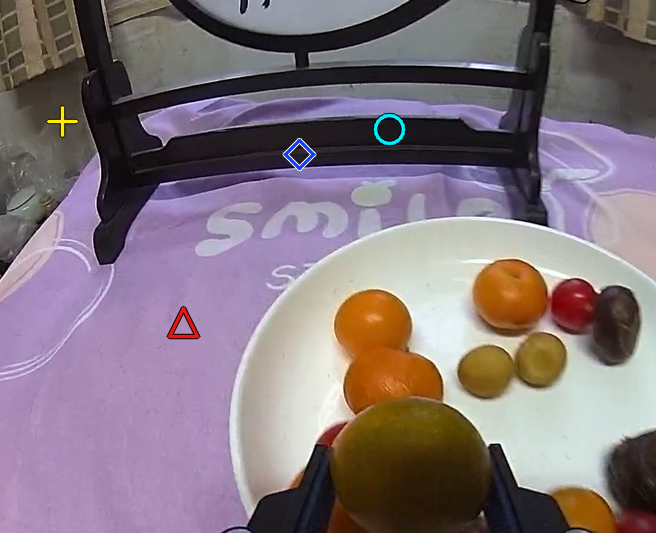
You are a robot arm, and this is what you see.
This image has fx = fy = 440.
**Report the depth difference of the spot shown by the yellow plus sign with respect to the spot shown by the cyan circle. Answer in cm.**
63.7 cm.

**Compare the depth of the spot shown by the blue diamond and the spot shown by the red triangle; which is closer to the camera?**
The spot shown by the red triangle.

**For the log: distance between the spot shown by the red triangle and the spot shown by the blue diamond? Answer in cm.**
16.4 cm.

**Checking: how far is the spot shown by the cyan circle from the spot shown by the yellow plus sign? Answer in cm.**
103.2 cm.

